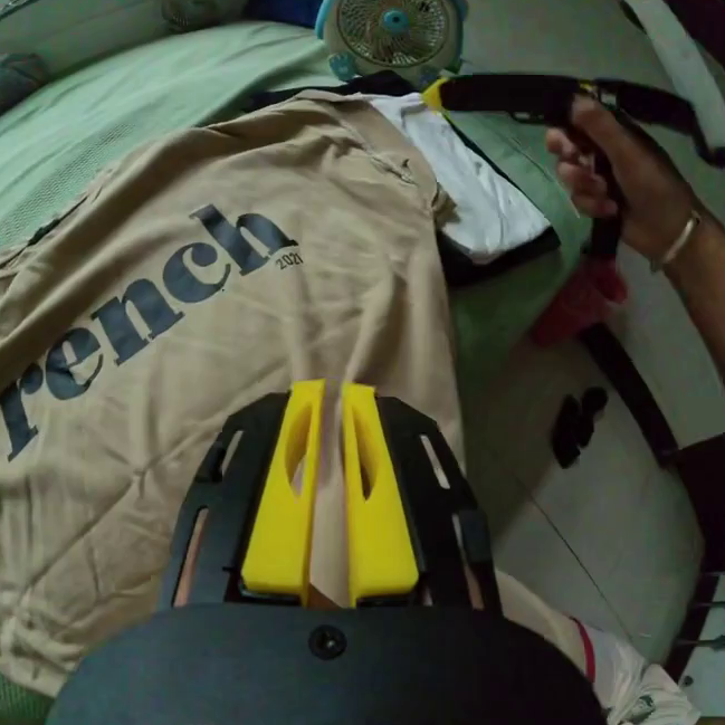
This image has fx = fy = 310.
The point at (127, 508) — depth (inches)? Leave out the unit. 6.9
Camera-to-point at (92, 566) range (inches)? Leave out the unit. 5.9
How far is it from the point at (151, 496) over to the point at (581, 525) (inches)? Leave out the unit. 48.7
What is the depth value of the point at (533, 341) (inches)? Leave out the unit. 40.3
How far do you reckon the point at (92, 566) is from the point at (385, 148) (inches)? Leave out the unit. 19.8
